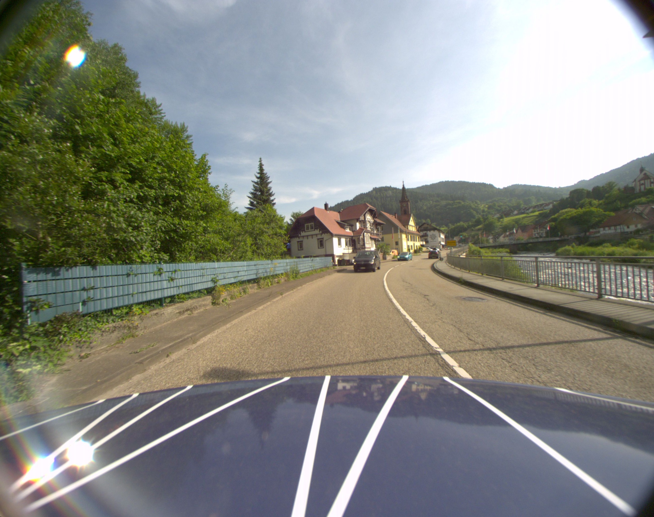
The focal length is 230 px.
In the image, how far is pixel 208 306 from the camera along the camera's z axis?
694 cm

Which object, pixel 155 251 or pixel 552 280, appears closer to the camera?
pixel 155 251

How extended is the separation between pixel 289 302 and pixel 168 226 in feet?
14.6

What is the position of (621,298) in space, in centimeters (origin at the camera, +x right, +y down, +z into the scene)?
(762, 97, 597)

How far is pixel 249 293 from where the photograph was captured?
31.8 ft

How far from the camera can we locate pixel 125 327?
13.8 ft

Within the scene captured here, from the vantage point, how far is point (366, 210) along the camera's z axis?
4048 centimetres

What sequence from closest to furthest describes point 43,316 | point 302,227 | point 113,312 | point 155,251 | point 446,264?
point 43,316 → point 113,312 → point 155,251 → point 446,264 → point 302,227

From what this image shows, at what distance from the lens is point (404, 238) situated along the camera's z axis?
222ft

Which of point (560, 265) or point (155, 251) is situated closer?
point (155, 251)

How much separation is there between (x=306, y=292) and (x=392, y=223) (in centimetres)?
6189

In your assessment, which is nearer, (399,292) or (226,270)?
(226,270)

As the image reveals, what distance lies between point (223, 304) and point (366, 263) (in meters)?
15.1

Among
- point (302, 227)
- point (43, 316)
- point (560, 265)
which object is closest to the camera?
point (43, 316)

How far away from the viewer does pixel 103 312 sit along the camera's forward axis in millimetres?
4087

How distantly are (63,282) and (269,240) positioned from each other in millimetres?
21035

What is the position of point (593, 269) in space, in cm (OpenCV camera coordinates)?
(778, 26, 674)

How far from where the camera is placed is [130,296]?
461 cm

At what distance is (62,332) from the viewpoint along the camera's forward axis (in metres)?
3.40

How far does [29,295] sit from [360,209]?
135 feet

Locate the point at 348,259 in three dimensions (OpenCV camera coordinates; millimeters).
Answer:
(2829, -203, 32335)

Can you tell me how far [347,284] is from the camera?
42.6ft

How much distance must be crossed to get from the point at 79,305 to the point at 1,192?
70.6 inches
